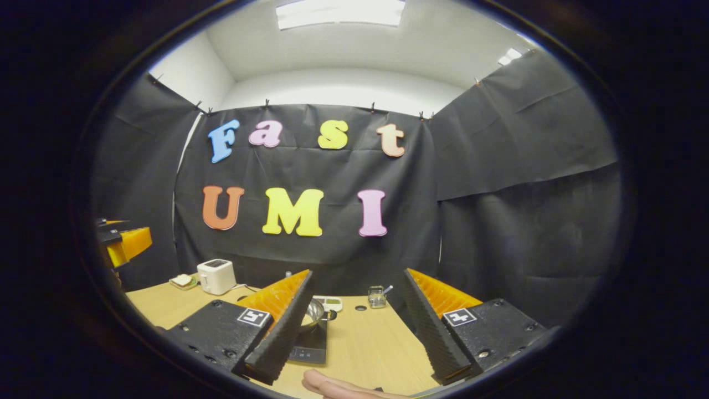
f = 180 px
pixel (390,193) depth value ... 108 centimeters
pixel (220,243) distance to camera ... 87 centimeters
range pixel (390,193) to pixel (232,189) ... 102 centimeters
pixel (455,279) depth from viewpoint ... 81 centimeters
pixel (246,141) range from camera ... 104 centimeters
estimated depth of pixel (232,189) ... 95 centimeters
distance pixel (455,279) to pixel (220,243) ... 145 centimeters
